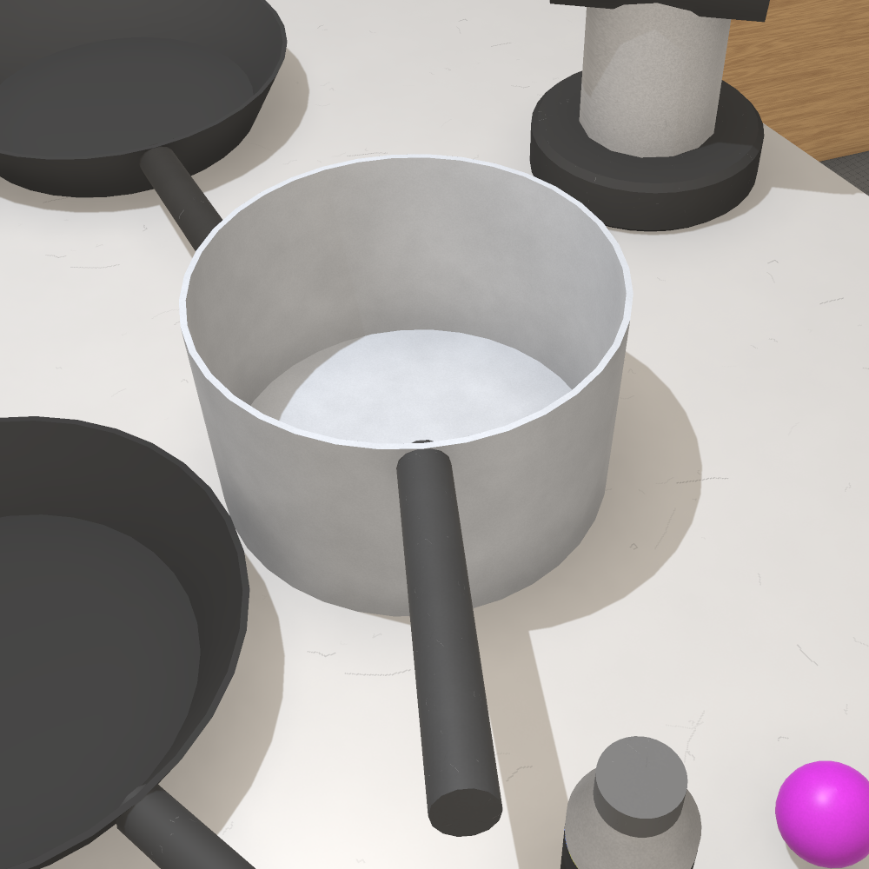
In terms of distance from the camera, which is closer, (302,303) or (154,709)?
(154,709)

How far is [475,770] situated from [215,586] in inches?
8.96

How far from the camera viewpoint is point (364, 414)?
680mm

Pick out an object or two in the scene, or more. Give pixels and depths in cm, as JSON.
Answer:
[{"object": "ball", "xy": [825, 813], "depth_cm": 48.5}]

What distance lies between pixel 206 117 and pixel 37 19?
0.532ft

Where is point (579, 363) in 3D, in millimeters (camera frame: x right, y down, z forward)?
(74, -36, 671)

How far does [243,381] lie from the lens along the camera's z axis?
67.2 centimetres

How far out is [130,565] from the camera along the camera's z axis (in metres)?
0.615

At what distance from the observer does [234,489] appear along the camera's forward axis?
1.945ft

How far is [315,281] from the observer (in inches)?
26.85

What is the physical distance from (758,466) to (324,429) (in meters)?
0.220

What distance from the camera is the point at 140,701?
56.4 cm

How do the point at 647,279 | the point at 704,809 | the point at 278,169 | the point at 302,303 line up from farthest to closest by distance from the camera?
the point at 278,169 → the point at 647,279 → the point at 302,303 → the point at 704,809

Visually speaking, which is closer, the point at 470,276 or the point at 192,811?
the point at 192,811

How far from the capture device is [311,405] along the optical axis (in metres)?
0.686

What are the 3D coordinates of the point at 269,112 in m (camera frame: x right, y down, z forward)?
(-0.111, -0.218, 0.886)

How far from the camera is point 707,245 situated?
2.546ft

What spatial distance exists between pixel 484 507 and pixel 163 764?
6.50 inches
